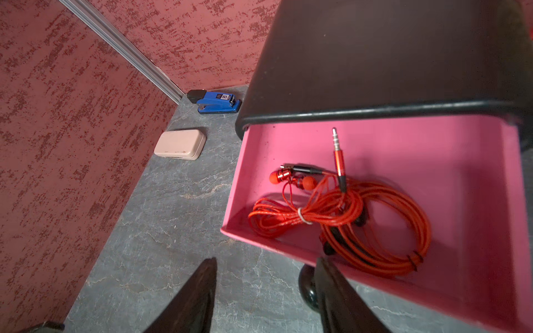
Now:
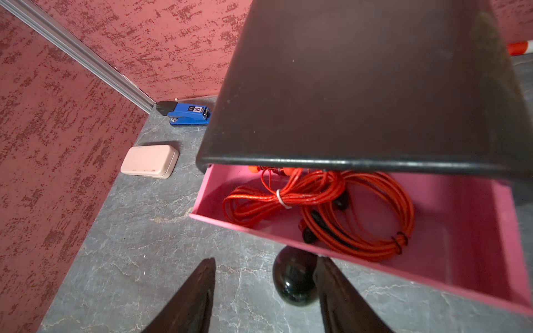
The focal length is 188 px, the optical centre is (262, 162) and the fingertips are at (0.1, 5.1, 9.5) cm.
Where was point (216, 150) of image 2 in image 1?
[255, 111]
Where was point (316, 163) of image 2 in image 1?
[344, 114]
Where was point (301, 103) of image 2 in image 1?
[331, 68]
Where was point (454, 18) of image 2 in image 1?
out of view
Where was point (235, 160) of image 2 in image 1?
[272, 118]
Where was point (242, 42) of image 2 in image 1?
[276, 26]
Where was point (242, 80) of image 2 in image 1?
[278, 55]
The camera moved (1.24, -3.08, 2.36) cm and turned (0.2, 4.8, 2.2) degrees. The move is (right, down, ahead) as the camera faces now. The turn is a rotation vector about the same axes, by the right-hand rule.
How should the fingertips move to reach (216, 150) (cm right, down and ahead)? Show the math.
In image 1: (255, 111)
Lens distortion: small, but non-square pixels can throw off triangulation
Depth by eye ~ 13.3 cm
Right of the camera = (x - centre x) * depth / focal length = (216 - 262) * 13.3 / 188 = -3.3 cm
Down from the camera = (y - centre y) * depth / focal length = (150 - 162) * 13.3 / 188 = -0.8 cm
From the fingertips = (right, down, depth) - fingertips = (-3.3, -0.8, 13.3) - (0.1, 5.1, 9.5) = (-3.4, -5.9, 3.8) cm
Is that point where the fingertips would close? no
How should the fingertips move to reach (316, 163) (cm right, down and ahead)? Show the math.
In image 1: (344, 114)
Lens distortion: small
Without the rotation = (344, 114) rotated by (-0.2, -4.8, -2.2) degrees = (324, 113)
Disparity in y = 113 - 163 = -50 px
Pixels from centre = 113 - 162 = -49 px
Depth = (focal length * move down - pixels from centre * move ahead) / disparity = (188 * (-3.08) - (-49) * 2.36) / (-50) = (-579.04 - (-115.64)) / (-50) = -463.4 / (-50) = 9.3 cm
Right of the camera = (x - centre x) * depth / focal length = (316 - 262) * 9.3 / 188 = 2.7 cm
Down from the camera = (y - centre y) * depth / focal length = (163 - 162) * 9.3 / 188 = 0.0 cm
From the fingertips = (right, down, depth) - fingertips = (2.7, 0.0, 9.3) - (0.1, 5.1, 9.5) = (2.6, -5.1, -0.2) cm
Is that point where the fingertips would close? no
